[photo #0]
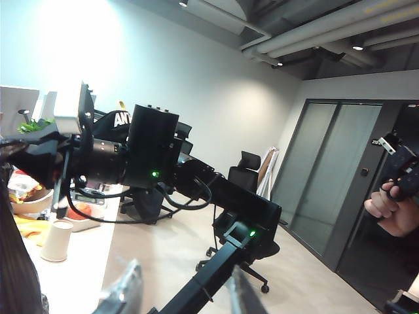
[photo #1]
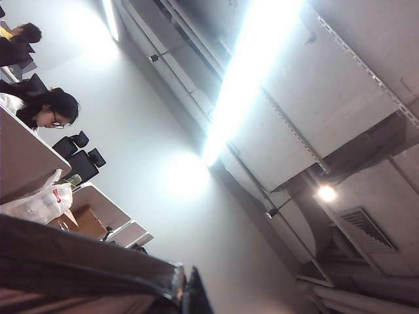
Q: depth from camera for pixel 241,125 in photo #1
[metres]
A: 3.73
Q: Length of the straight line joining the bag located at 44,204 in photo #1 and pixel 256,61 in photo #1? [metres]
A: 2.36
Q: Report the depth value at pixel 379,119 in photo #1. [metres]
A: 2.04
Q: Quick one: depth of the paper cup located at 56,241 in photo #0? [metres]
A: 0.82
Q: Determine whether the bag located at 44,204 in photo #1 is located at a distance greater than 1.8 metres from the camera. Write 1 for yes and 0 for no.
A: 0
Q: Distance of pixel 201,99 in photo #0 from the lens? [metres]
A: 4.69
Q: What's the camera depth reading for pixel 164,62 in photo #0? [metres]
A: 4.47
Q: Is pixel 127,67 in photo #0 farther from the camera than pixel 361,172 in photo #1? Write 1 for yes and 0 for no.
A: 1
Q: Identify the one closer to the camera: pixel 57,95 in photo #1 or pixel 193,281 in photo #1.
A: pixel 193,281 in photo #1
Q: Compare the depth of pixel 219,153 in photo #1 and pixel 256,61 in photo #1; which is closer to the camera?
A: pixel 256,61 in photo #1
